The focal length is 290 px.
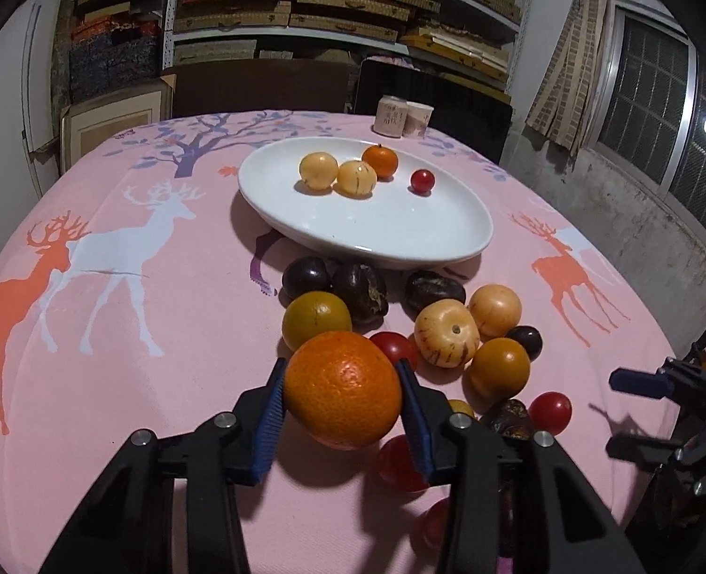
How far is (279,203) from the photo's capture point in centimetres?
25.4

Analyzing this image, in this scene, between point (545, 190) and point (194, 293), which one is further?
point (545, 190)

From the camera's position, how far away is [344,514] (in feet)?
0.323

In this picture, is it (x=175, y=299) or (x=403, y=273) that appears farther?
(x=403, y=273)

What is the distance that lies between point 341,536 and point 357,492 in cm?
2.3

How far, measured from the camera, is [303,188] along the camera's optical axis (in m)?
0.287

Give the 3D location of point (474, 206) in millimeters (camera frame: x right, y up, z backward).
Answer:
(137, 90, -295)

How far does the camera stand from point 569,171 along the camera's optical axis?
117.1 centimetres

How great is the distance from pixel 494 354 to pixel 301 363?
0.359 ft

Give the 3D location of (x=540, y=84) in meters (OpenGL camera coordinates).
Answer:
(1.143, 1.226, -1.139)

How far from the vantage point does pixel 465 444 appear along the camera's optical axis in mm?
65

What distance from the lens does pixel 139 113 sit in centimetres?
84.9

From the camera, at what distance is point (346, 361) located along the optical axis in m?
0.093

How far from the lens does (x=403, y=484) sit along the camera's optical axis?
0.330ft

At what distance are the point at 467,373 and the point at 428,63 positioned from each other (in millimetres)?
1710

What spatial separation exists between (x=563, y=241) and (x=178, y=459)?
19.77 inches

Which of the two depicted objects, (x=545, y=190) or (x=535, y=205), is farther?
(x=545, y=190)
